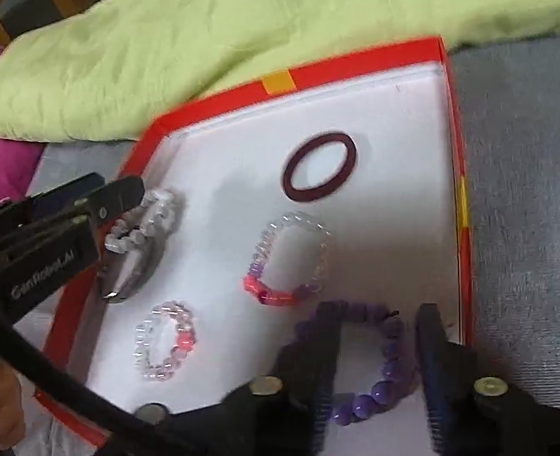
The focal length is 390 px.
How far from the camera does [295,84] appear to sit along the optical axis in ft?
0.922

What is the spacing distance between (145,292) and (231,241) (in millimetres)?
74

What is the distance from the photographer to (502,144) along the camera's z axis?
0.189 metres

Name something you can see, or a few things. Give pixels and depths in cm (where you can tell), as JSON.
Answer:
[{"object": "small clear bracelet", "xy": [165, 341]}, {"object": "purple bead bracelet", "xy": [373, 363]}, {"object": "dark red ring", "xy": [320, 168]}, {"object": "red-rimmed tray", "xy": [458, 171], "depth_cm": 15.5}]

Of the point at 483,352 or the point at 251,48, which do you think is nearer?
the point at 483,352

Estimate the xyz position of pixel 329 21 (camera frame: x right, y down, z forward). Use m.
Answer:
(0.033, -0.168, 0.283)

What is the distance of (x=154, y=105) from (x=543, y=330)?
37.2cm

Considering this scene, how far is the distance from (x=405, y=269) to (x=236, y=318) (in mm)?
91

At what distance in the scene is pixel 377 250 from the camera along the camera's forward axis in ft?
0.599

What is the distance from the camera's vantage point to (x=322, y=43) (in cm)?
28.4

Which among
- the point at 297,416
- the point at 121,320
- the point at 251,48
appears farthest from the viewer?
the point at 251,48

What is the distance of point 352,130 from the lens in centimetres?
24.0

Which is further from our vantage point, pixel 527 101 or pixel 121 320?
pixel 121 320

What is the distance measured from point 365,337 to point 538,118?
0.163 meters

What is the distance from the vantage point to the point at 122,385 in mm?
217

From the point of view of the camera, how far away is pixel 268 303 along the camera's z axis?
0.634 ft

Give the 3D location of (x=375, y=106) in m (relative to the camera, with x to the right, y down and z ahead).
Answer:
(0.061, -0.081, 0.243)

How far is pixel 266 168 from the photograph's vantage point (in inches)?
10.16
